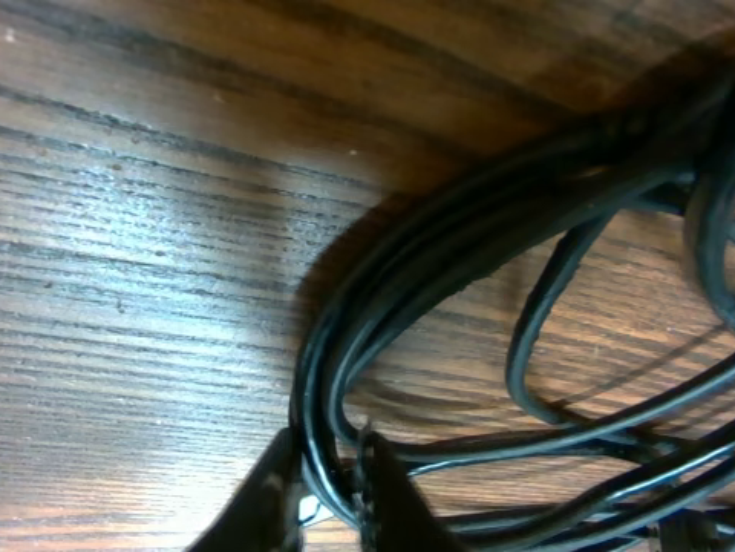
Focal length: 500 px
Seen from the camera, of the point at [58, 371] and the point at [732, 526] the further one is the point at [732, 526].
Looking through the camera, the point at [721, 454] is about 12 centimeters away.
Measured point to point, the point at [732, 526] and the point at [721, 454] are 7 centimeters apart.
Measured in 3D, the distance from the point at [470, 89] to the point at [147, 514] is 13 centimeters.
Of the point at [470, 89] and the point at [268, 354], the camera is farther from the point at [268, 354].
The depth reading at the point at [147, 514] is 13 centimeters.
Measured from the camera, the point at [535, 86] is 6 centimeters away.
